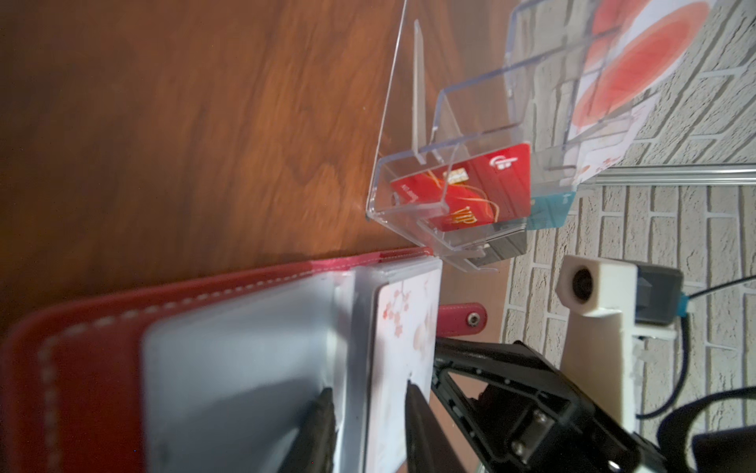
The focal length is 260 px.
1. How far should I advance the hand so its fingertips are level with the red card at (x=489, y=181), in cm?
Along the gripper's pointing direction, the red card at (x=489, y=181) lies ahead of the fingertips by 5.3cm.
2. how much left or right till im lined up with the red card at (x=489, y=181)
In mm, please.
The left/right displacement of the red card at (x=489, y=181) relative to the tool tip is 54mm to the right.
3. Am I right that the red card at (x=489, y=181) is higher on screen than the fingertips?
Yes.
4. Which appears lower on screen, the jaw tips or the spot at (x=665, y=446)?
In the picture, the spot at (x=665, y=446) appears lower than the jaw tips.
